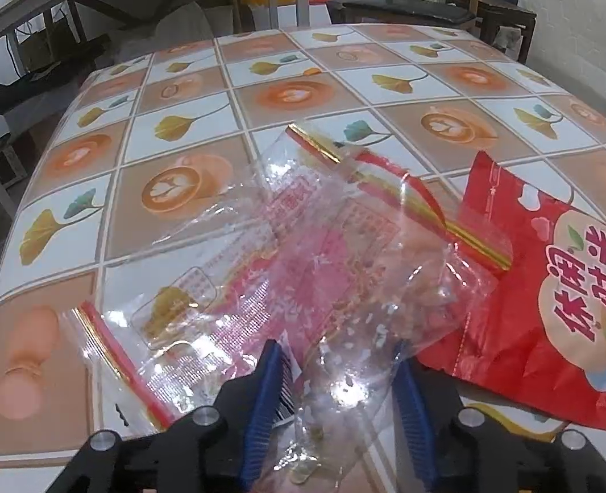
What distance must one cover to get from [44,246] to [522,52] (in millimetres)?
1804

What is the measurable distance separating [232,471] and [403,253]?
110 mm

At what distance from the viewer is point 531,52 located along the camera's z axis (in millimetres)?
1351

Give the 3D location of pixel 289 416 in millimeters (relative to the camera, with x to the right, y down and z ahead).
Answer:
(-5, 58, 110)

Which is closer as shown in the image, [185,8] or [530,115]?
[530,115]

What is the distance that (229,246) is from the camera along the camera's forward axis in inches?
6.69

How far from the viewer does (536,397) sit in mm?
104

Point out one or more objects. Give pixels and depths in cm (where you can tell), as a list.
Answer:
- tiled table (275, 101): 28.1 cm
- crumpled clear zip bag (332, 249)
- red snack bag (560, 295): 13.3 cm

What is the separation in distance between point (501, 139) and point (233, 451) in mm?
263

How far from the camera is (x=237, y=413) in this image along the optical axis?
80 mm

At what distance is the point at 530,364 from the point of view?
11.3 centimetres

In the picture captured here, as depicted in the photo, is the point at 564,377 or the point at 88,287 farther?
the point at 88,287

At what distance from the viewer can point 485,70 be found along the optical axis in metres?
0.333

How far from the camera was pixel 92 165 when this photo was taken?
24.2cm

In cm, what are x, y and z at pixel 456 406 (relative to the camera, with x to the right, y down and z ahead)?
(3.9, 4.1, 7.7)

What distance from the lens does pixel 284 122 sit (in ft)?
0.830

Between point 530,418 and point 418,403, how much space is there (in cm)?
6.4

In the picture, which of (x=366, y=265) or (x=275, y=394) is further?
(x=366, y=265)
